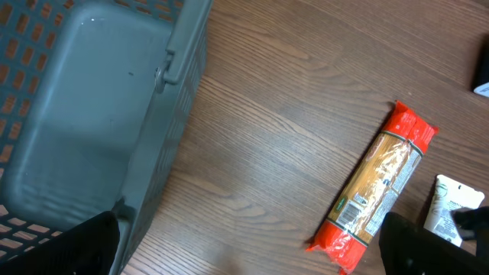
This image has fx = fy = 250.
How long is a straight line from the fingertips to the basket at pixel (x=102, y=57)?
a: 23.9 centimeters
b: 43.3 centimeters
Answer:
b: 43.3 centimeters
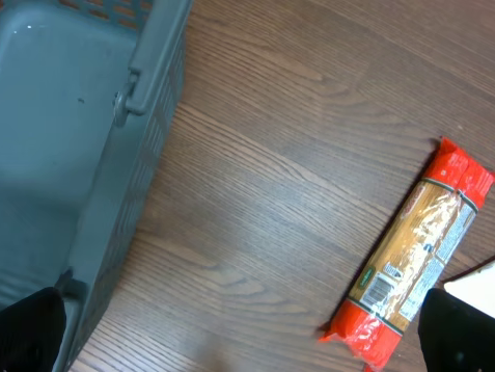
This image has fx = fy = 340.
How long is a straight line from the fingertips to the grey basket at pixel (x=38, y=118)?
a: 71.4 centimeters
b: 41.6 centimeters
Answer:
b: 41.6 centimeters
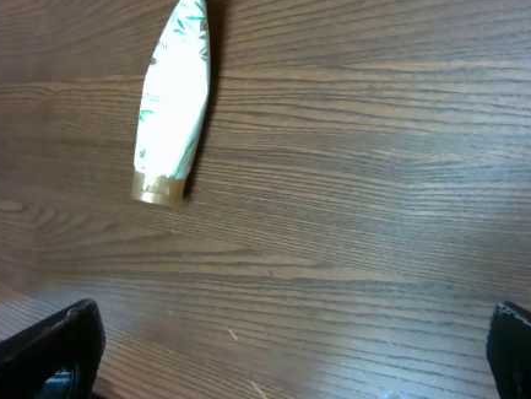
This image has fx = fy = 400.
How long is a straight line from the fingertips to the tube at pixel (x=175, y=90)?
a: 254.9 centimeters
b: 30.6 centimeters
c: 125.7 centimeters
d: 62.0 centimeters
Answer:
b: 30.6 centimeters
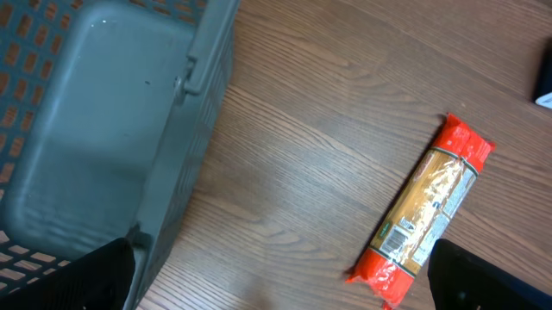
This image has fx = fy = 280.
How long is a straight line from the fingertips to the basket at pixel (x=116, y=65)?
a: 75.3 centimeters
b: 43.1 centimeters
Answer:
b: 43.1 centimeters
